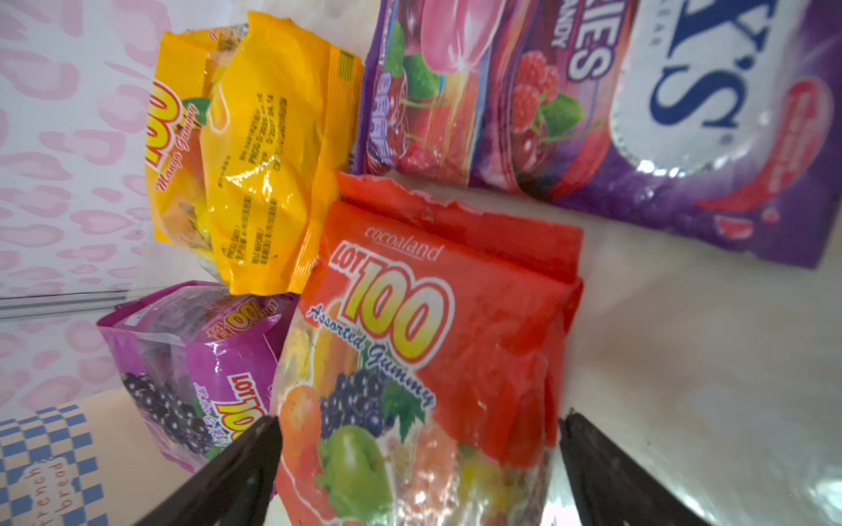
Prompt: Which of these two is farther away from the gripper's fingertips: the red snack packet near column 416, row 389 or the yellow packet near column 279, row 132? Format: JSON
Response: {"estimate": "yellow packet"}

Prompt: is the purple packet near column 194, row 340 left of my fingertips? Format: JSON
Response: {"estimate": true}

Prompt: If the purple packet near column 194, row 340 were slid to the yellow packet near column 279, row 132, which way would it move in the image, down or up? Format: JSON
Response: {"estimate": "up"}

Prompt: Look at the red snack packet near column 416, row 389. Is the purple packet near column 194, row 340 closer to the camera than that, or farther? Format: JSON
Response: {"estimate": "farther"}

